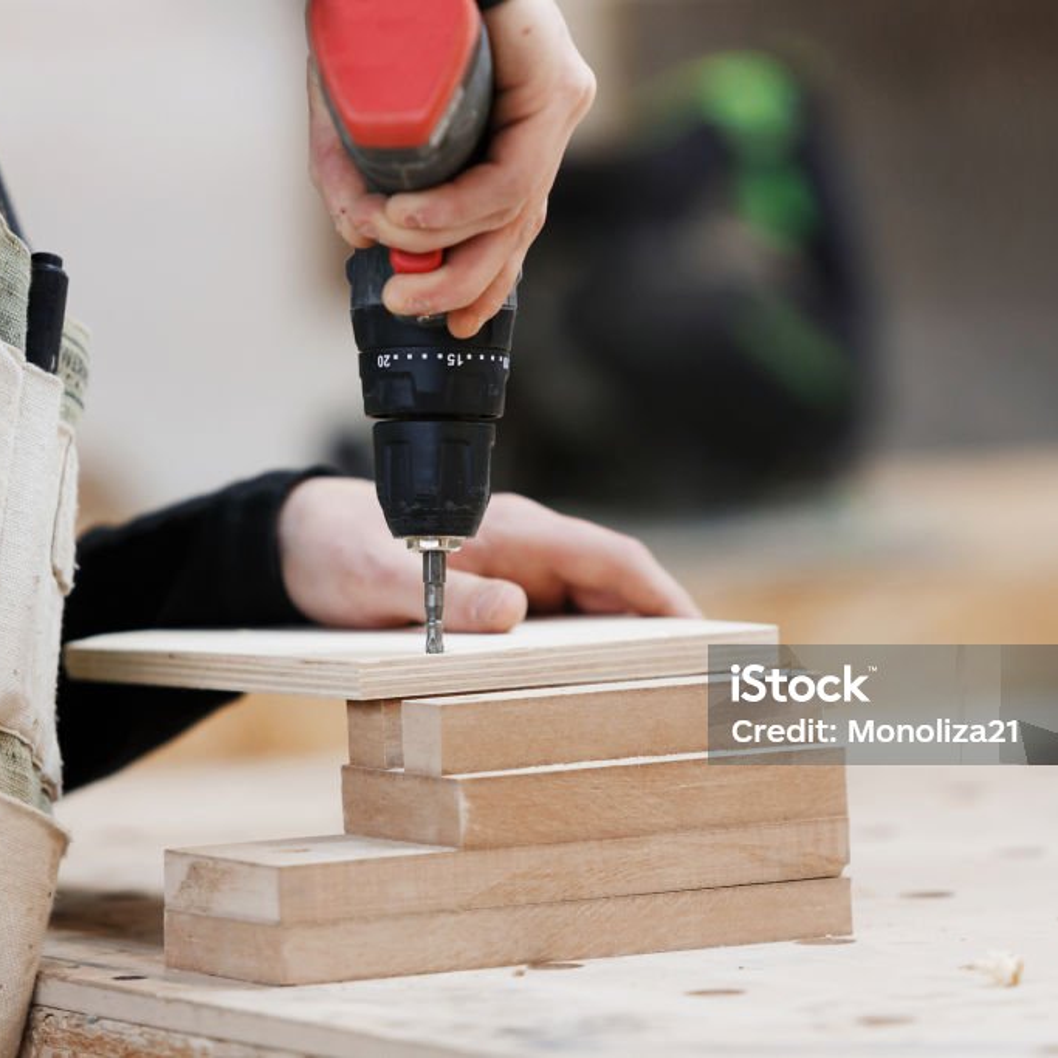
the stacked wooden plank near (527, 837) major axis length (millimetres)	235
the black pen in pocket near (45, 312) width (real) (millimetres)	14
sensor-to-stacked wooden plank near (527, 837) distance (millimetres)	1080
